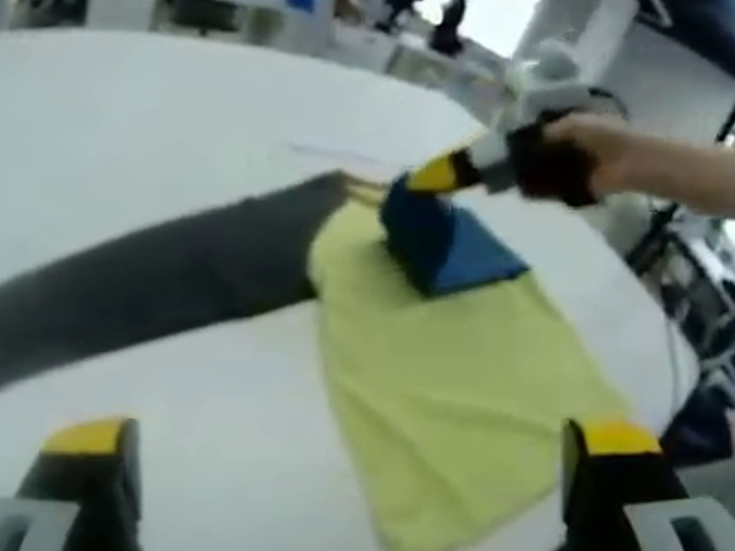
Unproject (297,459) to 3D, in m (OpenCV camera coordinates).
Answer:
(-0.045, 0.121, 0.234)

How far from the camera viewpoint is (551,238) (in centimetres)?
67.9

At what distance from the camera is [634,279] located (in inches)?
29.36

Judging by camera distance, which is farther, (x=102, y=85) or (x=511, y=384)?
(x=102, y=85)

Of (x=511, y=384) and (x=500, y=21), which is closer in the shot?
(x=511, y=384)

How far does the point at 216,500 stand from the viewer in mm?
193

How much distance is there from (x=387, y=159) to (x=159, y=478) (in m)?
0.569

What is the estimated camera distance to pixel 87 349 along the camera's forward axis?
0.218m

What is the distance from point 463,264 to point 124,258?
37.3 cm

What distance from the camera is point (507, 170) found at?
1.015 ft

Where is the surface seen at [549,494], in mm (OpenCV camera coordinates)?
(162, 193, 278)

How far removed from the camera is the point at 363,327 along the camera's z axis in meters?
0.337

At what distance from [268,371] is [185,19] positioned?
10.624ft

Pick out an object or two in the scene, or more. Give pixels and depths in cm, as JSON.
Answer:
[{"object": "white table", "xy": [21, 142], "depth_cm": 31.7}, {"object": "dark sleeve", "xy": [131, 281], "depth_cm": 27.4}]

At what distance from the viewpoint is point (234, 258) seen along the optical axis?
33.9 cm

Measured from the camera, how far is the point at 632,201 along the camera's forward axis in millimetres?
1989

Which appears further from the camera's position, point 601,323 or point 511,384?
point 601,323

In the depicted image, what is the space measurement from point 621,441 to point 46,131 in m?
0.594
